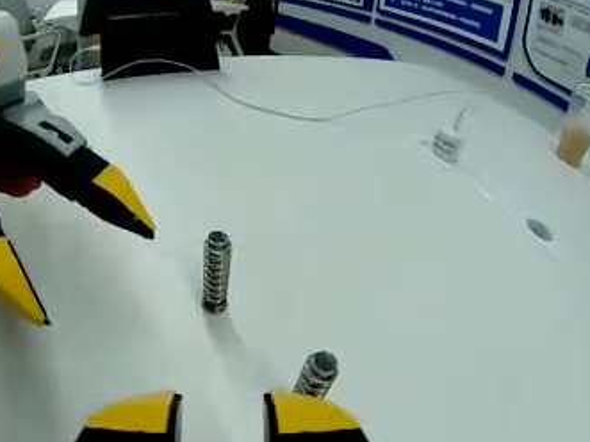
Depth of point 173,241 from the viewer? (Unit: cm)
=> 27.6 cm, roughly.
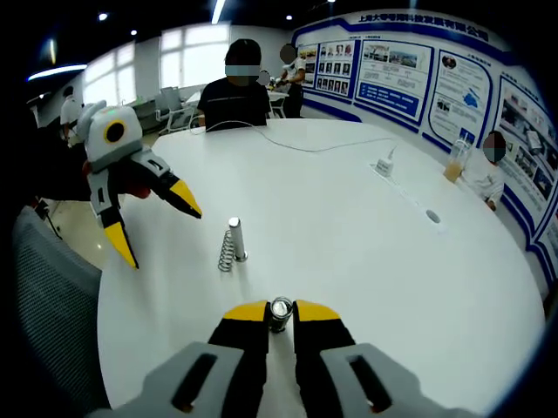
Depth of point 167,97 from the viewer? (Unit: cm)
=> 163.5 cm, roughly.
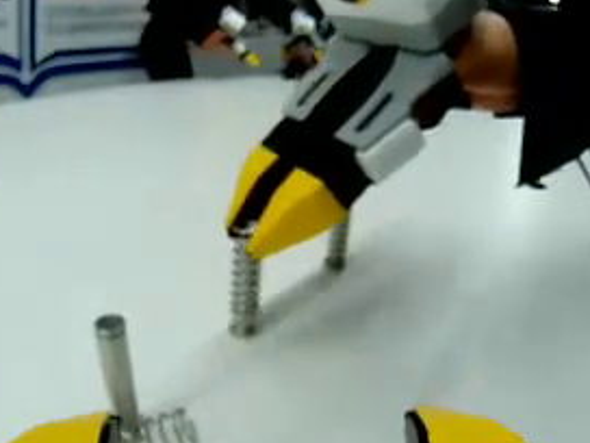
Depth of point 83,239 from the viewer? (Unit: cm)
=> 33.0 cm, roughly.
